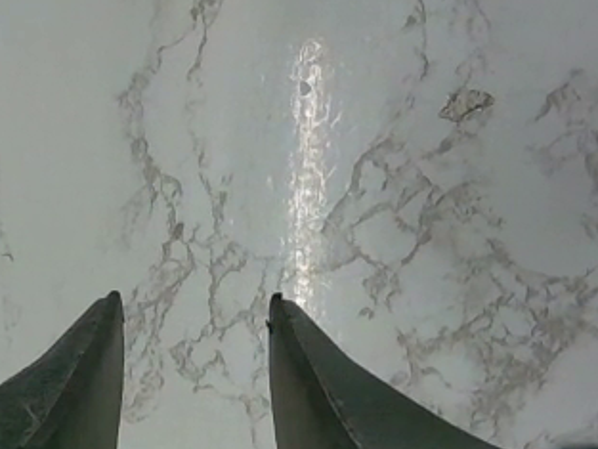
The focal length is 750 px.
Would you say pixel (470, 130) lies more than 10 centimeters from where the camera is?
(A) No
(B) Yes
B
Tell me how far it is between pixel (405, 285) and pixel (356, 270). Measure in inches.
0.6 inches
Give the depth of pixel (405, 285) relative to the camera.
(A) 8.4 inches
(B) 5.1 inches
A
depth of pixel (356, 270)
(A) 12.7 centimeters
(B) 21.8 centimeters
B
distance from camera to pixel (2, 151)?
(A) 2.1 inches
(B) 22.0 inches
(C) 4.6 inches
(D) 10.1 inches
D
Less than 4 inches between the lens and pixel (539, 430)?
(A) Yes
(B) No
B
